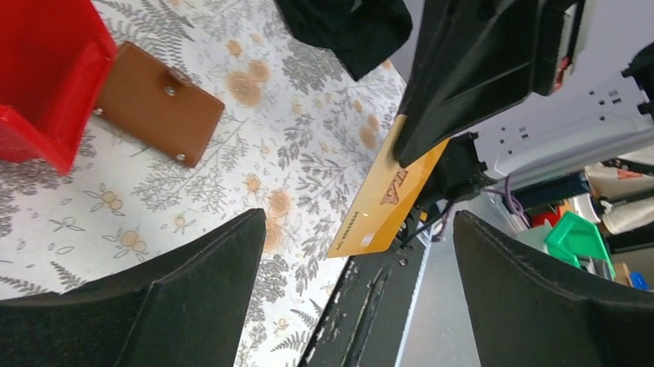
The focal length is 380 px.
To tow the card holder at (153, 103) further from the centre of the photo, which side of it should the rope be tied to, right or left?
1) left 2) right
1) left

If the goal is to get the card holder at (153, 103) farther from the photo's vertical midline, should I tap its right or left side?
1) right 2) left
1) right

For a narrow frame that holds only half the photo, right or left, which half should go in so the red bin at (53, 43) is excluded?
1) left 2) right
2) right

